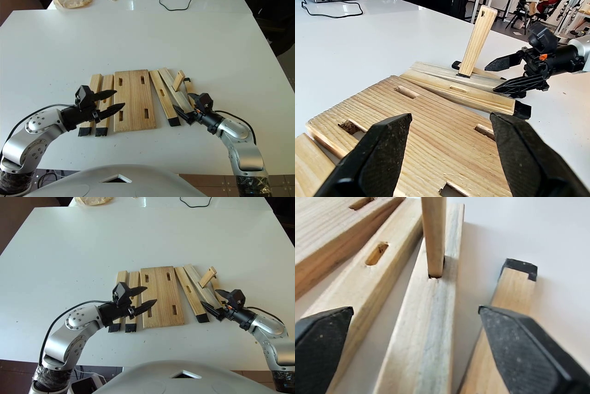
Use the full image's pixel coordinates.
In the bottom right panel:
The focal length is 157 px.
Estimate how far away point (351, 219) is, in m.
0.15
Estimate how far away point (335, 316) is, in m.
0.08
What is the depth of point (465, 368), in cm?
10.0
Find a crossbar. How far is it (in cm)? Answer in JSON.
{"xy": [433, 219], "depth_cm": 7.5}
